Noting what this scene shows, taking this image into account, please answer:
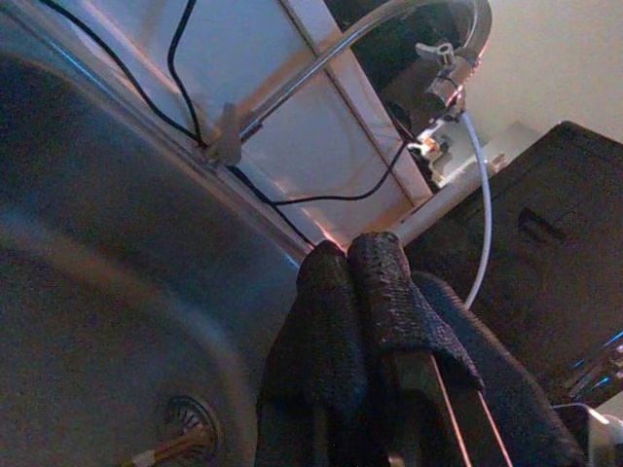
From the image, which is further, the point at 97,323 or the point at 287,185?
the point at 287,185

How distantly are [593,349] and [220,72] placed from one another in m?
0.550

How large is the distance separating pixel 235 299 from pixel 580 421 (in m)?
0.446

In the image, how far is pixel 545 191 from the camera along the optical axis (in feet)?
1.792

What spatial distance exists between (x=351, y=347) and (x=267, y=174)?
1.806ft

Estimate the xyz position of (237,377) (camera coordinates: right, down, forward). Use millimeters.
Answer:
(-108, 193, 533)

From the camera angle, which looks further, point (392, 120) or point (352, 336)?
point (392, 120)

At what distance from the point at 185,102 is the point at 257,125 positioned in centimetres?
9.1

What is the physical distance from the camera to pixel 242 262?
530 millimetres

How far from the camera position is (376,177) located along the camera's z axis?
2.180 ft

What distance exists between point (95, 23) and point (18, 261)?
252 mm

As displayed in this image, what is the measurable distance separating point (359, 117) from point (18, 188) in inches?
16.47

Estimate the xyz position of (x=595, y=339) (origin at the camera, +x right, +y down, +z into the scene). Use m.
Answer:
(0.322, 0.117, 0.447)

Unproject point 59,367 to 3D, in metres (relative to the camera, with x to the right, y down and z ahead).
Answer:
(-0.231, 0.118, 0.350)

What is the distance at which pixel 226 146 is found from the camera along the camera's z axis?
0.453 m

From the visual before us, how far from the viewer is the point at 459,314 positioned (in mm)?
86

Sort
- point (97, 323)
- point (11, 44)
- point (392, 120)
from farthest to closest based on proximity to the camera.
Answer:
point (392, 120)
point (97, 323)
point (11, 44)

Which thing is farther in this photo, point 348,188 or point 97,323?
point 348,188

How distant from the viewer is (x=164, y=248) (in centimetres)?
47.4

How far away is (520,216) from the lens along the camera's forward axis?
54.9 centimetres

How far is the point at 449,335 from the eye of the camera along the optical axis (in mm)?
65

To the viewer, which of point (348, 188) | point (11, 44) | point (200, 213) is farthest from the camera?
point (348, 188)

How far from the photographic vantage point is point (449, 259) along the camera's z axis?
58.1 cm
